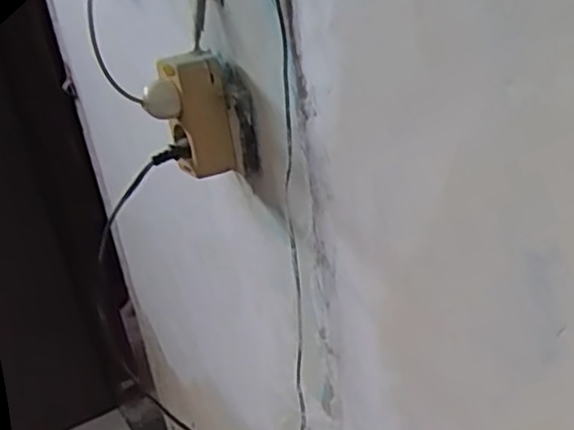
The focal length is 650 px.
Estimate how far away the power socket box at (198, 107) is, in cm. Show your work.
Edge pixels: (185, 53), (213, 176)
Actual span ≈ 11.7 cm
Apparent span = √((213 − 185)² + (176 − 53)²) = 126 px
Distance = focal length × actual span / apparent span = 650 × 11.7 / 126 = 60.4 cm
